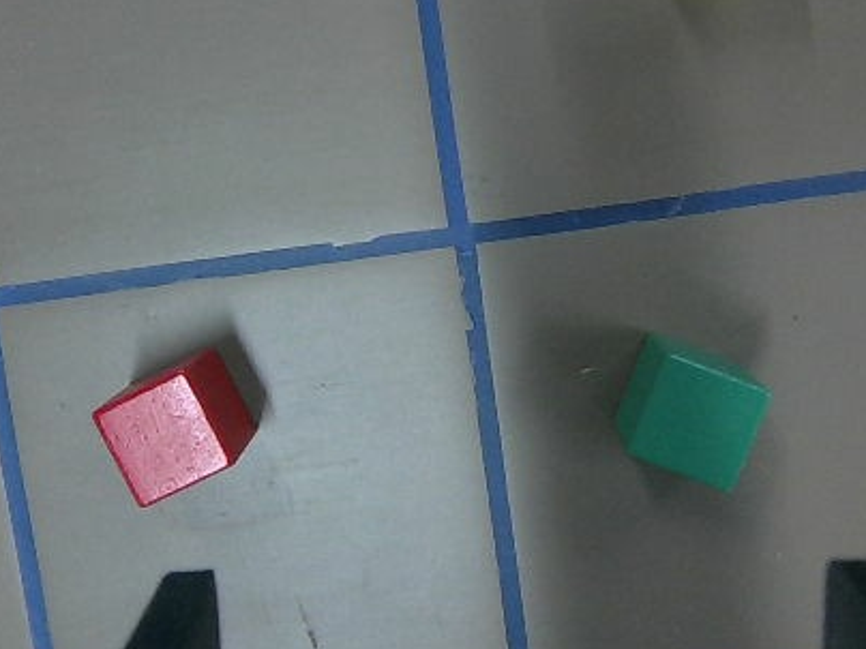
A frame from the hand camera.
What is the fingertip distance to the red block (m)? 0.313 m
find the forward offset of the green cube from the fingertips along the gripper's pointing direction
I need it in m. 0.272 m
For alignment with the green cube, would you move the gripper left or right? right
